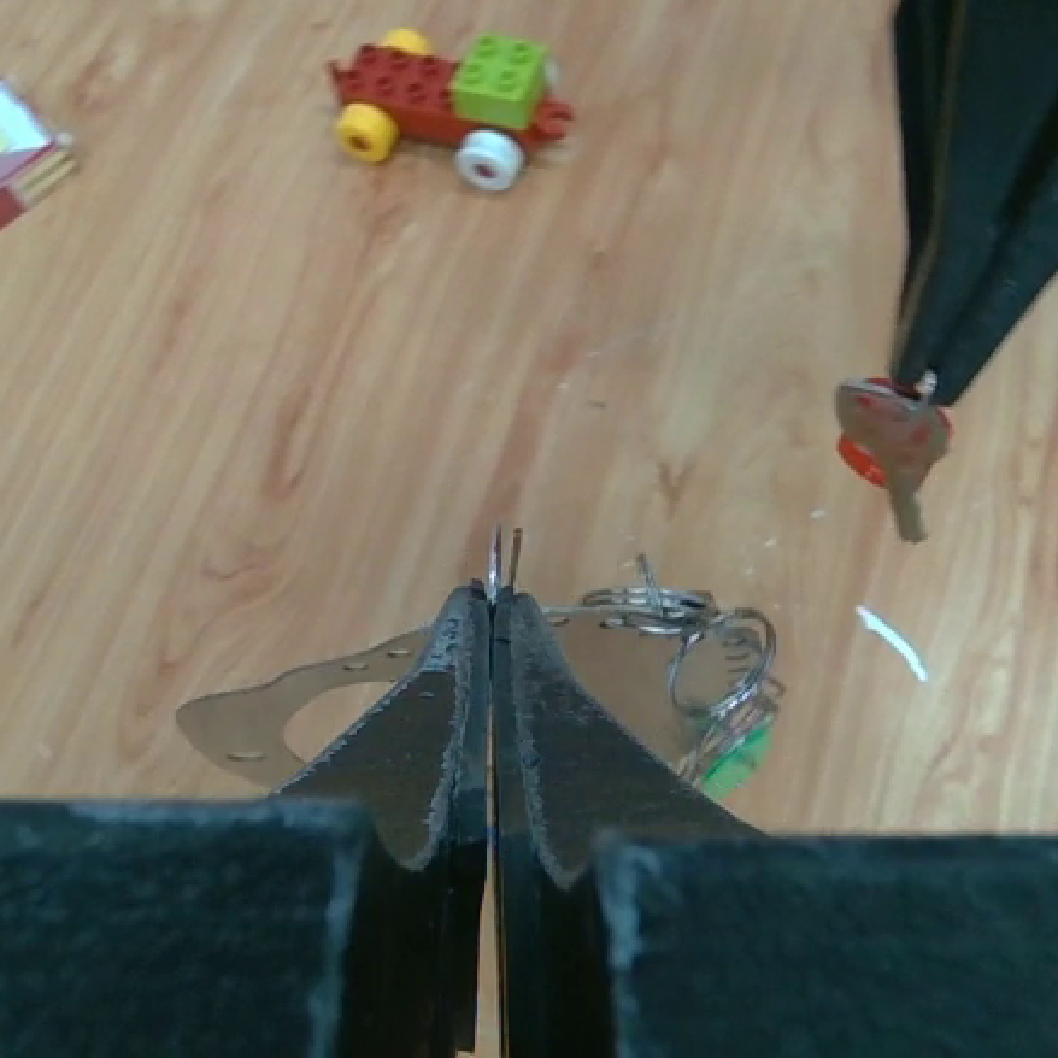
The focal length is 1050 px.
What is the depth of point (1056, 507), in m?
0.385
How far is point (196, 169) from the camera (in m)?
0.513
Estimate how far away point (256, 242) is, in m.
0.489
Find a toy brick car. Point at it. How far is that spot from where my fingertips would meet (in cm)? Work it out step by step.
Where the fingertips would meet: at (493, 611), depth: about 14.9 cm
Toy brick car: at (473, 104), depth: about 45.0 cm
Forward = object depth - fingertip depth = 45.0 - 14.9 = 30.1 cm
Right of the fingertips: about -1.1 cm
Down from the fingertips: about -18.3 cm
Total distance = sqrt(forward^2 + right^2 + down^2) = sqrt(30.1^2 + (-1.1)^2 + (-18.3)^2) = 35.2 cm
